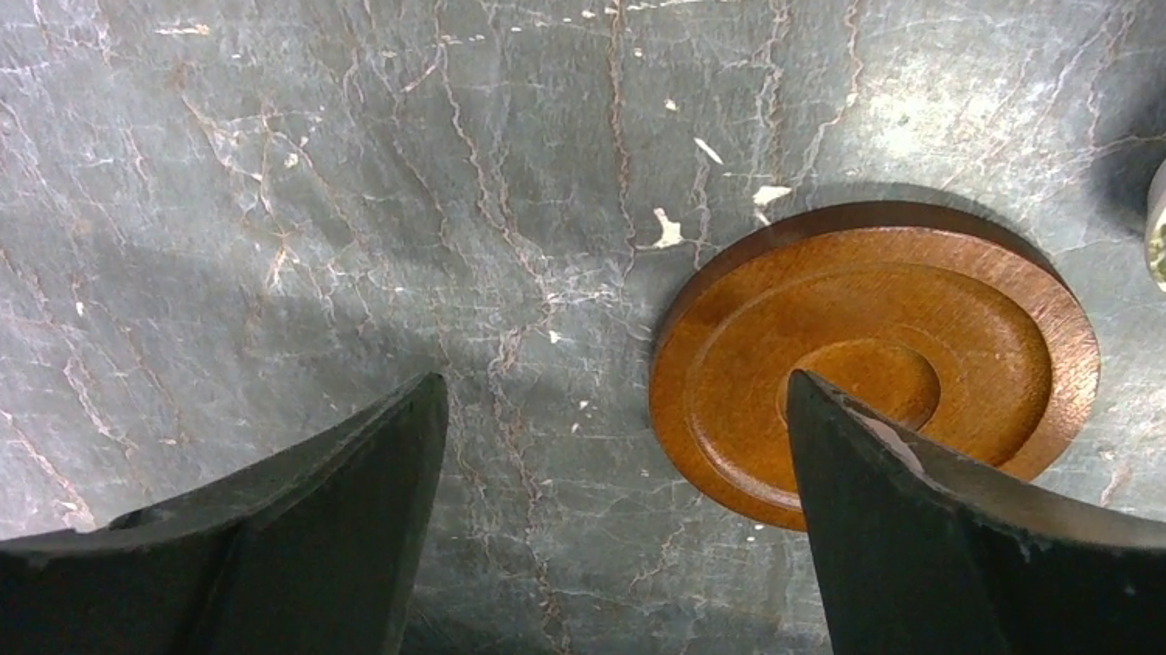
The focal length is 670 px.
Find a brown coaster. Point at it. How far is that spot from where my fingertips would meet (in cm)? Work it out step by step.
Where the fingertips would meet: pixel (613, 383), depth ≈ 14.9 cm
Brown coaster: pixel (898, 297), depth ≈ 15.5 cm
Forward = object depth − fingertip depth = 15.5 − 14.9 = 0.6 cm
Right of the fingertips ≈ 6.6 cm
Down from the fingertips ≈ -1.9 cm
Straight-line distance = √(forward² + right² + down²) = √(0.6² + 6.6² + (-1.9)²) = 6.9 cm
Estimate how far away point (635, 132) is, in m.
0.146
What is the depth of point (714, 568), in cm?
24.3
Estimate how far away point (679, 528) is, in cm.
23.1
